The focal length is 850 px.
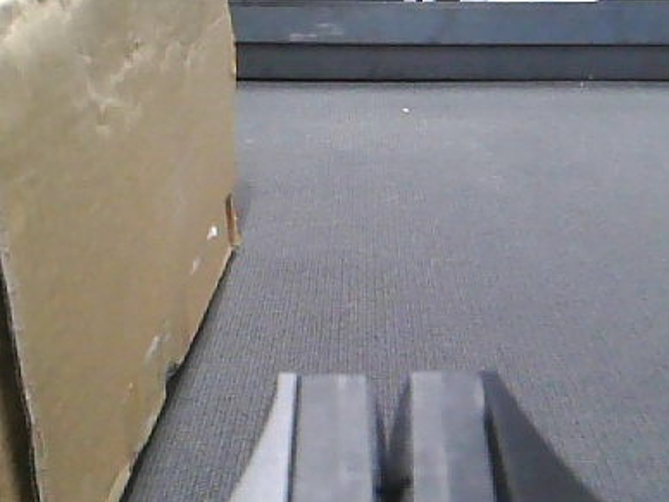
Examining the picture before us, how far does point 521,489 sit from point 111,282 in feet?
0.792

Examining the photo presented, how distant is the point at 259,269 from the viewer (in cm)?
52.6

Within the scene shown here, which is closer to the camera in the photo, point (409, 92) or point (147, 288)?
point (147, 288)

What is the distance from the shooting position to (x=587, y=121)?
801mm

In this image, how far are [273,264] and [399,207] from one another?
0.409ft

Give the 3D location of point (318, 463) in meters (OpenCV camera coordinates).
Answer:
(-0.002, 0.023, 0.092)

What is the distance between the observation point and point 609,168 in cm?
67.8

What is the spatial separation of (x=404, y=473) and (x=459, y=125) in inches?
28.90

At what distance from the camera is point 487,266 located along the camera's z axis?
0.519 metres

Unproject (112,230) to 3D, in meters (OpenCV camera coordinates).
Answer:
(-0.077, -0.008, 0.303)

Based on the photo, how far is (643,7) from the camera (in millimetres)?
943

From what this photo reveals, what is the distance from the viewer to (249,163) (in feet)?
2.308

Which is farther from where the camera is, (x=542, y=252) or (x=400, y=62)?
(x=400, y=62)

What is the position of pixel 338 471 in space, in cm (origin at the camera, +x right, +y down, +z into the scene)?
(0.1, 2.3, 9.1)

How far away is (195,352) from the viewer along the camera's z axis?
439mm

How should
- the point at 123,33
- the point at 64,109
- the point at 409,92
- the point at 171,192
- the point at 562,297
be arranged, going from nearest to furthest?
the point at 64,109 < the point at 123,33 < the point at 171,192 < the point at 562,297 < the point at 409,92

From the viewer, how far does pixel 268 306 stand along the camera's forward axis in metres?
0.482

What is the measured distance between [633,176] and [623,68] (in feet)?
1.208

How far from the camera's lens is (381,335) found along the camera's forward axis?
448mm

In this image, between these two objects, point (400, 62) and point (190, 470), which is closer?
point (190, 470)

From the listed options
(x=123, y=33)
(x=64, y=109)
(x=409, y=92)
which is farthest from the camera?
(x=409, y=92)

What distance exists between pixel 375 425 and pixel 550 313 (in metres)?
0.386

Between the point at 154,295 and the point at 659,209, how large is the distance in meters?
0.390
